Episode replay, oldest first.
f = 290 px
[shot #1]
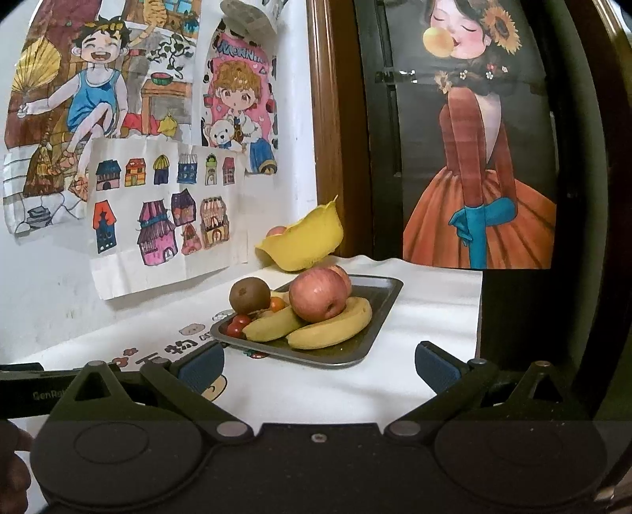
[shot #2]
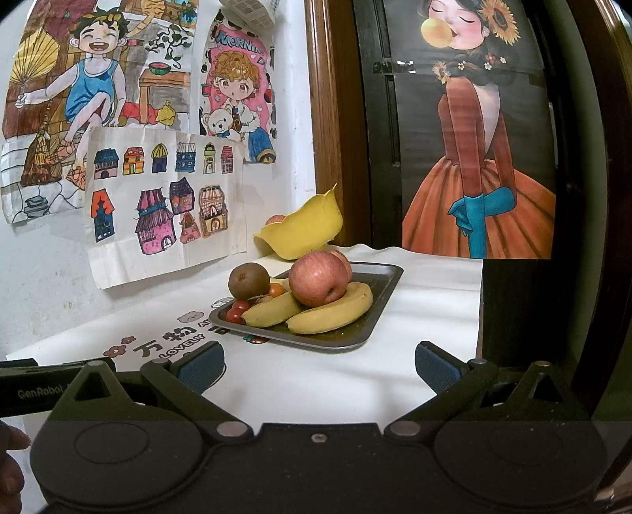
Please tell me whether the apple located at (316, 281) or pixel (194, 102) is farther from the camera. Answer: pixel (194, 102)
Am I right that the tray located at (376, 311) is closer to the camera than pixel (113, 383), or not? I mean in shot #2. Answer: no
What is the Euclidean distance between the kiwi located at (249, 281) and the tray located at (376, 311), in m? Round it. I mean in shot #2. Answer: 0.16 m
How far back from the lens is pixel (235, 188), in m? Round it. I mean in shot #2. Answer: 0.62 m
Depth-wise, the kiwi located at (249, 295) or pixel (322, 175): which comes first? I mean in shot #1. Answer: the kiwi located at (249, 295)
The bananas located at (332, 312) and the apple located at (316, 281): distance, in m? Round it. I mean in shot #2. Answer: 0.04 m
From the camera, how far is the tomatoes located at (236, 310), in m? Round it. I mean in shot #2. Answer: 0.35 m
